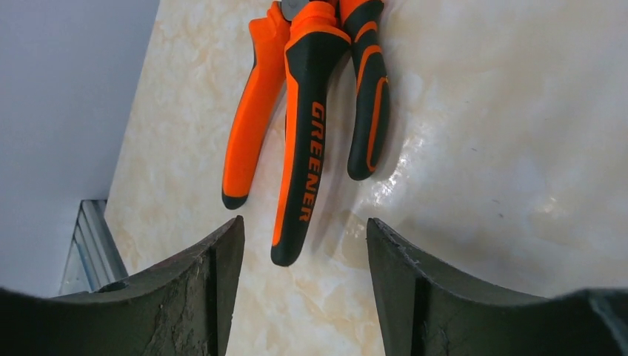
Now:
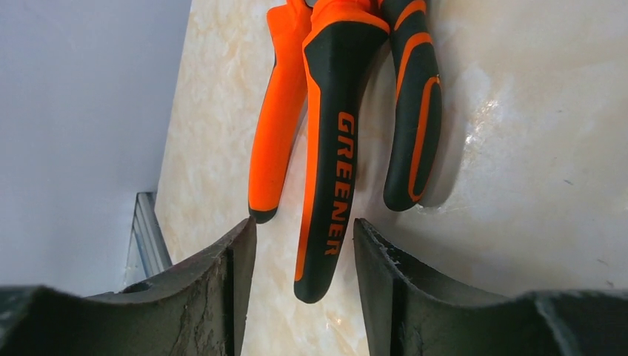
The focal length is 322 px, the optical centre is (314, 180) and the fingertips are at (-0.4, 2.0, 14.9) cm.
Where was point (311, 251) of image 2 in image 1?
[287, 217]
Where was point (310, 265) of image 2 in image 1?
[286, 229]
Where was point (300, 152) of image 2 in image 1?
[271, 144]
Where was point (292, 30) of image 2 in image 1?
[272, 37]
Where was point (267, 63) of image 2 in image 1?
[239, 68]
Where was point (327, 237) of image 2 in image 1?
[302, 204]
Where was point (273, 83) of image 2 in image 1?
[252, 81]
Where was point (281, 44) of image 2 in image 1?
[262, 48]
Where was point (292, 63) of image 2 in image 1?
[270, 65]
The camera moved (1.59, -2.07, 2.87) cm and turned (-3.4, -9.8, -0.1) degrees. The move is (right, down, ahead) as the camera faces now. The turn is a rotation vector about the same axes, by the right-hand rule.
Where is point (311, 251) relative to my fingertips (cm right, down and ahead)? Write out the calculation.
Match in image 1: (287, 217)
Lens distortion: small
Without the rotation = (287, 217) rotated by (3.4, 9.8, 0.1) degrees = (342, 198)
Disparity in y = 198 - 251 = -53 px
Pixels from centre = 198 - 180 = 18 px
Depth = (focal length · move down - pixels from centre · move ahead) / disparity = (322 · (-2.07) - 18 · 2.87) / (-53) = (-666.54 - 51.66) / (-53) = -718.2 / (-53) = 13.6 cm
Right of the camera = (x - centre x) · depth / focal length = (311 - 314) · 13.6 / 322 = -0.1 cm
Down from the camera = (y - centre y) · depth / focal length = (251 - 180) · 13.6 / 322 = 3.0 cm
From the fingertips = (right, down, depth) - fingertips = (-0.1, 3.0, 13.6) - (-0.4, 2.0, 14.9) = (0.3, 1.0, -1.3) cm
Between the fingers? yes
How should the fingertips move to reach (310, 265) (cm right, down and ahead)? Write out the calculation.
Match in image 1: (286, 229)
Lens distortion: small
Without the rotation = (286, 229) rotated by (3.4, 9.8, 0.1) degrees = (341, 210)
Disparity in y = 210 - 265 = -55 px
Pixels from centre = 210 - 180 = 30 px
Depth = (focal length · move down - pixels from centre · move ahead) / disparity = (322 · (-2.07) - 30 · 2.87) / (-55) = (-666.54 - 86.1) / (-55) = -752.64 / (-55) = 13.7 cm
Right of the camera = (x - centre x) · depth / focal length = (310 - 314) · 13.7 / 322 = -0.2 cm
Down from the camera = (y - centre y) · depth / focal length = (265 - 180) · 13.7 / 322 = 3.6 cm
From the fingertips = (right, down, depth) - fingertips = (-0.2, 3.6, 13.7) - (-0.4, 2.0, 14.9) = (0.2, 1.6, -1.2) cm
Between the fingers? yes
